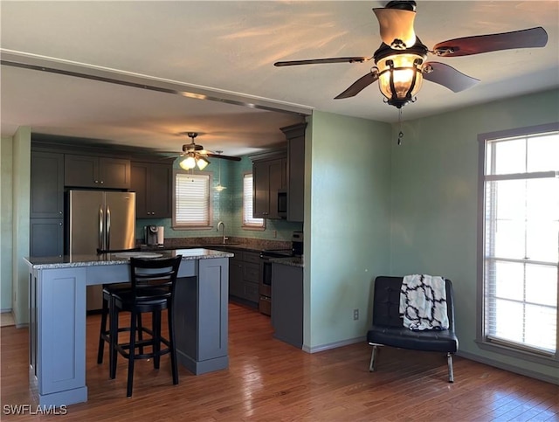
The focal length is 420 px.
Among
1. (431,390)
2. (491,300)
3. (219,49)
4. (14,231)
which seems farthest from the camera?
(14,231)

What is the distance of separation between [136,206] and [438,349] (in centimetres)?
501

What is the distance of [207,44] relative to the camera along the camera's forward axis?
2641 mm

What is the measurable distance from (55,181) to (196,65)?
3873 mm

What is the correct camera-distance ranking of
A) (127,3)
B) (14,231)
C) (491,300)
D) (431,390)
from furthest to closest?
1. (14,231)
2. (491,300)
3. (431,390)
4. (127,3)

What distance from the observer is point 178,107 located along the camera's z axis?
4168mm

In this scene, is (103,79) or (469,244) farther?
(469,244)

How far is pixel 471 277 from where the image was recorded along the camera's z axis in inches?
165

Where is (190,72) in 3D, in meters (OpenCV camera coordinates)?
(-0.67, -1.06, 3.17)

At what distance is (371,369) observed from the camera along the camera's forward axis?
12.5ft

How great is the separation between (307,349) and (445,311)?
1.44 m

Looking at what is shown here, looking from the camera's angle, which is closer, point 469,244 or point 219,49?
point 219,49

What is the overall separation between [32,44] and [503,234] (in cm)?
416

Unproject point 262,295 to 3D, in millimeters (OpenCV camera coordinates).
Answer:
(-249, 1239, 6090)

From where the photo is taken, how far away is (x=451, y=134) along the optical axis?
4375 millimetres

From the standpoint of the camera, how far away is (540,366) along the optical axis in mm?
3662

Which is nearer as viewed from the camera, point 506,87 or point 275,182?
point 506,87

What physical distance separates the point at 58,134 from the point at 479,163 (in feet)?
17.3

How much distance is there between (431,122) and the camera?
4566 mm

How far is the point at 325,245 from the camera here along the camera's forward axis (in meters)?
4.48

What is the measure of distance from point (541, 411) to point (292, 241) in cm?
389

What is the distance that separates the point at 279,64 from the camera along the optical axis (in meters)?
2.15

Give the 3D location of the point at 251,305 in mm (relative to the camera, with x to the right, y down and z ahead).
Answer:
(-443, 1471, 6492)
